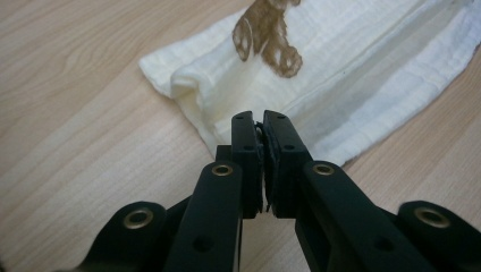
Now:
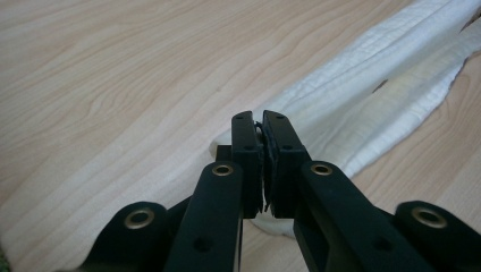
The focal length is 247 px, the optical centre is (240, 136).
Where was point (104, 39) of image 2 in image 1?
out of view
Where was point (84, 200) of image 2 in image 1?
[64, 161]
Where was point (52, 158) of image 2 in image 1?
[26, 118]
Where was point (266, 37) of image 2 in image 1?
out of view
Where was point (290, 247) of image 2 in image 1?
hidden
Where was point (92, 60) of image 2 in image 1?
[65, 11]
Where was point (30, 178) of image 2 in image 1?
[1, 140]
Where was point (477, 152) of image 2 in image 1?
out of view
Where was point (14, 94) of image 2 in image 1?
out of view
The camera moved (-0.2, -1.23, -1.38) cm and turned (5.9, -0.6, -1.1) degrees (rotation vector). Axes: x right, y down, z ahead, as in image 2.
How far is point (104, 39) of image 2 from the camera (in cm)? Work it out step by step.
Match in image 1: out of view, so can't triangulate
Estimated depth ≈ 21.6 cm
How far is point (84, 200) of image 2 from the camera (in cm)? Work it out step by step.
Match in image 1: (64, 161)
Lens distortion: small
With the camera's turn undone = (64, 161) rotated by (-5.9, 0.6, 1.1) degrees = (65, 183)
Disparity in x = 65 − 84 = -19 px
Pixels from centre = 65 − 240 = -175 px
Depth = (focal length × move right − pixels from centre × move ahead) ÷ disparity = (247 × (-0.2) − (-175) × (-1.38)) ÷ (-19) = (-49.4 − 241.5) ÷ (-19) = -290.9 ÷ (-19) = 15.3 cm
